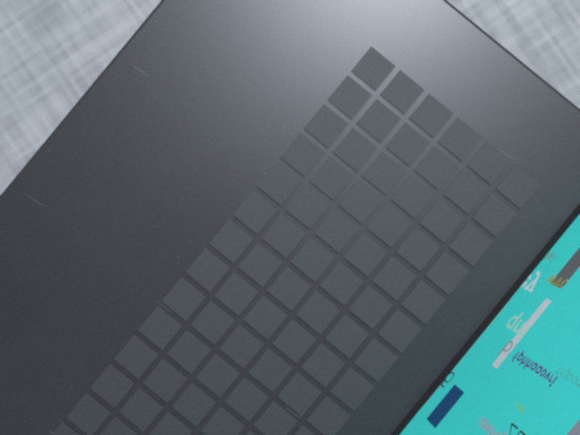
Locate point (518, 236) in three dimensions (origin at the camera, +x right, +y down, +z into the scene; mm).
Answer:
(116, 10, 423)

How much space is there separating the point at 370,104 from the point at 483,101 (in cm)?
5.7

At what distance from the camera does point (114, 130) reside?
0.424 m

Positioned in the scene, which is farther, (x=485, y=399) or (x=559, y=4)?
(x=559, y=4)

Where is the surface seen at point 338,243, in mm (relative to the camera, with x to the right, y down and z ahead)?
(25, 13, 422)

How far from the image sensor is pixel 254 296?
0.422 m

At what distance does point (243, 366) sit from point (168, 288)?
55 mm

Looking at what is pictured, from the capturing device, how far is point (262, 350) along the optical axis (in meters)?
0.422

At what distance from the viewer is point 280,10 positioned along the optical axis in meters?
0.424

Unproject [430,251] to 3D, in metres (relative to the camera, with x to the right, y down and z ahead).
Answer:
(0.071, 0.017, 0.422)

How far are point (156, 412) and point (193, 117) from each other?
0.496 feet

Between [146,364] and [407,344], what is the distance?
0.436 feet

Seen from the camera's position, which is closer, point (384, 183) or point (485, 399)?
point (485, 399)

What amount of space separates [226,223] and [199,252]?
0.067 feet

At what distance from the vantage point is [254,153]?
1.390 ft

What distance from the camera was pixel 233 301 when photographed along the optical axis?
42.2 centimetres

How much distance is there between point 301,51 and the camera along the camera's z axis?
1.392 ft

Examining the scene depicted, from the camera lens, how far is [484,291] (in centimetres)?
42.3

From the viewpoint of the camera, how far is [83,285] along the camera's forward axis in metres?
0.423

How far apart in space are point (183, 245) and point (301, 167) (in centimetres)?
7.3
